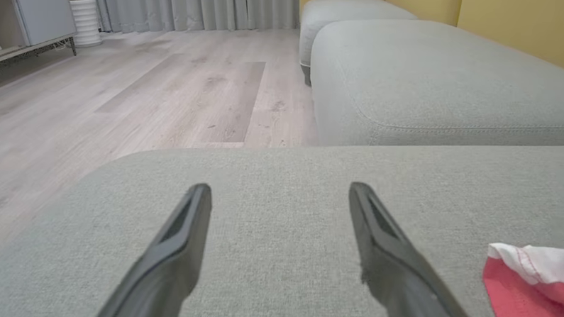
The scene depth at the spot at pixel (98, 139) is 132 centimeters.
Of the spot at pixel (391, 159) and the spot at pixel (152, 5), the one in front from the camera's view is the spot at pixel (391, 159).
The spot at pixel (107, 6) sits 343 centimeters from the camera.
Measured point to point, the spot at pixel (107, 6) and the spot at pixel (152, 5) are 46 centimeters apart.
